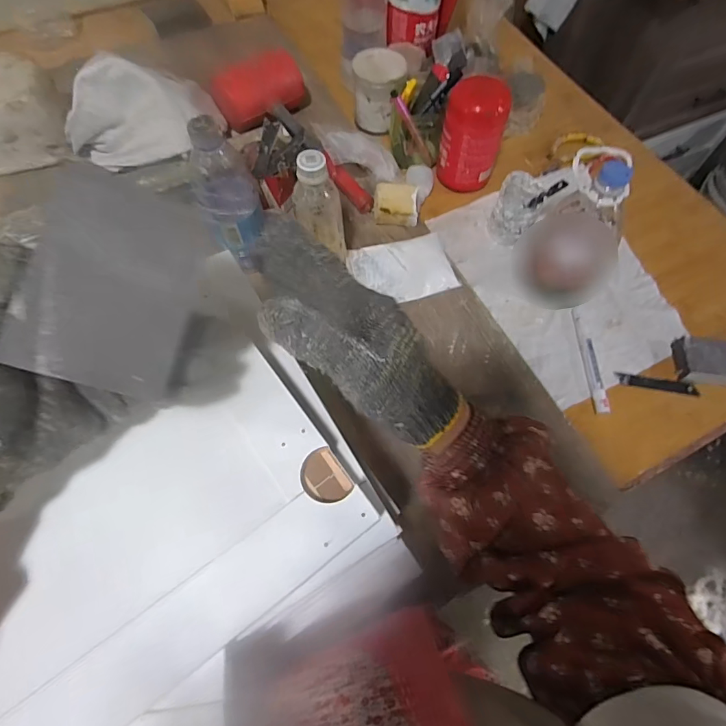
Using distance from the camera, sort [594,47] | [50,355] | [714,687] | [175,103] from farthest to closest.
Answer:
[594,47], [175,103], [714,687], [50,355]

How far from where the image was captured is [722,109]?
4.639 ft

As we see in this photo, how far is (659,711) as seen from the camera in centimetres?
20.9

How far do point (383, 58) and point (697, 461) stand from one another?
1.53 metres

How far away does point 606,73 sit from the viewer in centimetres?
117.9

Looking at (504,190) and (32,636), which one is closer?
(32,636)

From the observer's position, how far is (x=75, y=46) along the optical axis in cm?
80.3

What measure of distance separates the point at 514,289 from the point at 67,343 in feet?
1.73

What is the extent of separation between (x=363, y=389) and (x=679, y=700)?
0.22 m

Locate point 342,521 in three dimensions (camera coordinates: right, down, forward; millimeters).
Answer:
(-12, 94, 258)

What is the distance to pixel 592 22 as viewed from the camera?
1171 millimetres

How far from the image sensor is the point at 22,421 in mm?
216

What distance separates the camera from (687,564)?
131.6cm

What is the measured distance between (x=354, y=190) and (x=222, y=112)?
24.5 centimetres

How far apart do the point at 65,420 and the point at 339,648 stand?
22.1 cm

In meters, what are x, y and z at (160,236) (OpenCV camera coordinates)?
(-0.098, -0.062, 0.213)

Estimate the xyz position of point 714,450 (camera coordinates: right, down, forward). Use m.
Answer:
(1.181, 0.296, 1.448)

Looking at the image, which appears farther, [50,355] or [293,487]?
[293,487]

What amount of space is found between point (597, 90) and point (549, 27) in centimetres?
25.7

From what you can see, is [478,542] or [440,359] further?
[440,359]

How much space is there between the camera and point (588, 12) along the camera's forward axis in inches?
46.18

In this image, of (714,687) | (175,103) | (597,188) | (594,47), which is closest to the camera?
(714,687)

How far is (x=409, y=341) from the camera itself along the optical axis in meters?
0.25
